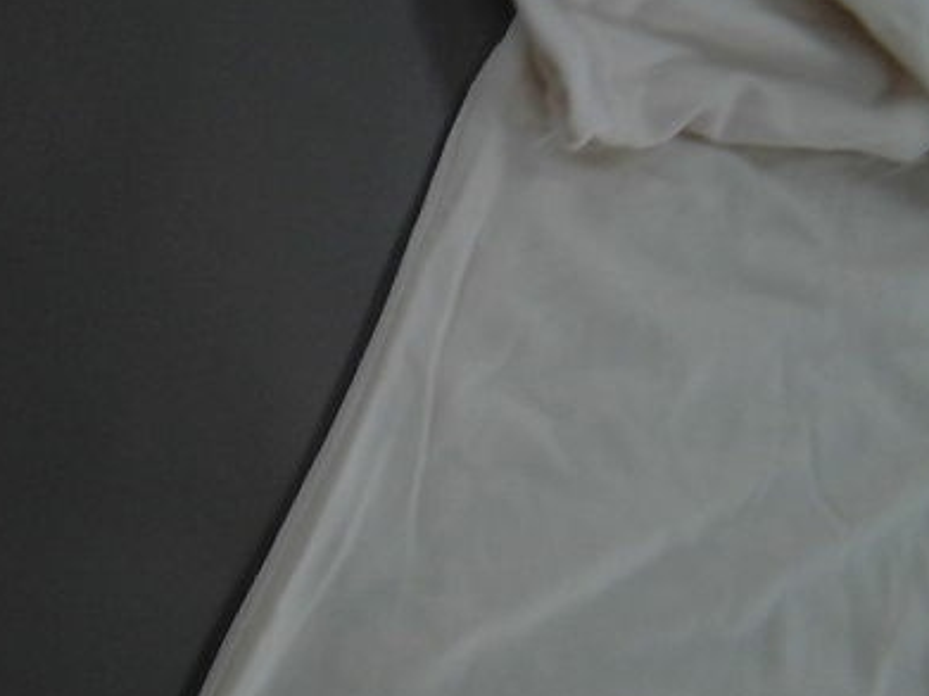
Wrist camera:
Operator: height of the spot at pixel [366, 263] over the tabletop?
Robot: Its height is 0.0 cm.
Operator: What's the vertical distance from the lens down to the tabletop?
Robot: It's 22.2 cm up.
